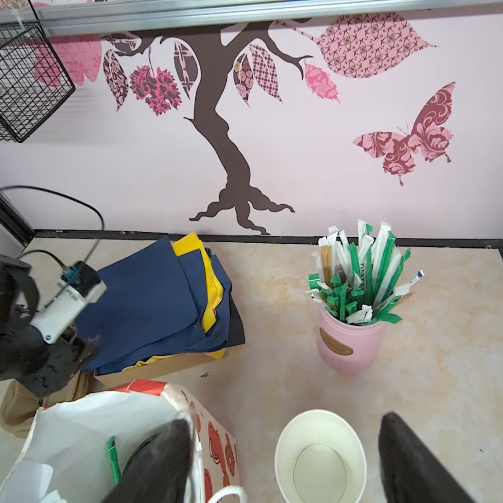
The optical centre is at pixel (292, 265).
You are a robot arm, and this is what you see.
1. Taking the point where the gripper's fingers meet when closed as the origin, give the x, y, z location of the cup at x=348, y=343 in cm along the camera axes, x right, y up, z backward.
(9.3, -6.4, -33.4)
